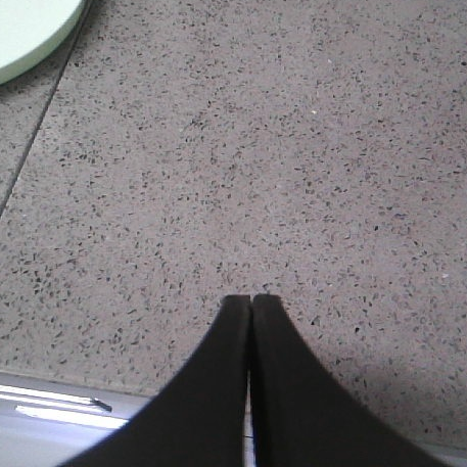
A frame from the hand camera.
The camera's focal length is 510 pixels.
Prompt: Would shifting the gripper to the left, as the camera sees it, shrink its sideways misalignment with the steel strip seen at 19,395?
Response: Yes

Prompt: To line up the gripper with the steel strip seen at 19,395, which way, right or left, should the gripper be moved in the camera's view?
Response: Left

